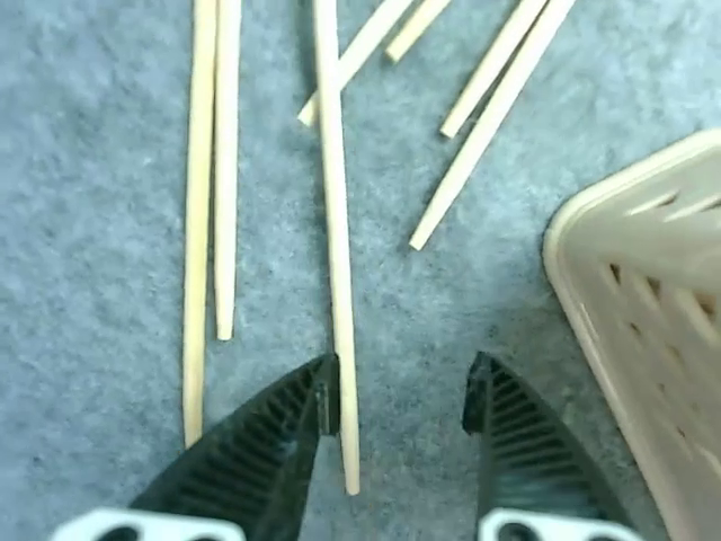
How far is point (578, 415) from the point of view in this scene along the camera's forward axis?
0.164 metres

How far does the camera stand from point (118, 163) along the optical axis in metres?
0.138

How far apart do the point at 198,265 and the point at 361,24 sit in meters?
0.079

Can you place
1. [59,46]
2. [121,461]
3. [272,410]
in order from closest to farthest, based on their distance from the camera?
[272,410] → [59,46] → [121,461]

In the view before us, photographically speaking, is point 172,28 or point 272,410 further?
point 172,28

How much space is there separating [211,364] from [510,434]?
0.298 ft

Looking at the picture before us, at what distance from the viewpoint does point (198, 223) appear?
0.140 m

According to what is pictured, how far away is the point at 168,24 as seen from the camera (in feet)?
0.435

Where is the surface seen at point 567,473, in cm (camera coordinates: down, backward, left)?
(3.4, -8.6, -3.3)

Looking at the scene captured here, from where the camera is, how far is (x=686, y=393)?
109mm

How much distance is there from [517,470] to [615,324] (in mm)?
58

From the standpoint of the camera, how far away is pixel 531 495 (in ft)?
0.267

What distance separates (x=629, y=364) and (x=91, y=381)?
0.149 m

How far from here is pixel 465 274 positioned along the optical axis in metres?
0.152

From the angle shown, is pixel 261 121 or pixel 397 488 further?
pixel 397 488

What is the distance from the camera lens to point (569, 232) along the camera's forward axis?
0.470 ft

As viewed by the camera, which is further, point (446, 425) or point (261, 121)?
point (446, 425)

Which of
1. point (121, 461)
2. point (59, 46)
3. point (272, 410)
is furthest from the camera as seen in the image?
point (121, 461)

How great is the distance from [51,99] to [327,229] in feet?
0.260

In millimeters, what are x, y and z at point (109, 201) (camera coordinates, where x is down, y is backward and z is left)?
(-19, -139, 72)

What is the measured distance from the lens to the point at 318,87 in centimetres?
13.7

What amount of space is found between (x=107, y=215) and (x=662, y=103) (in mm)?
161

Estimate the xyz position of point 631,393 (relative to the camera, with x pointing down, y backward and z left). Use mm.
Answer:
(35, -145, -73)
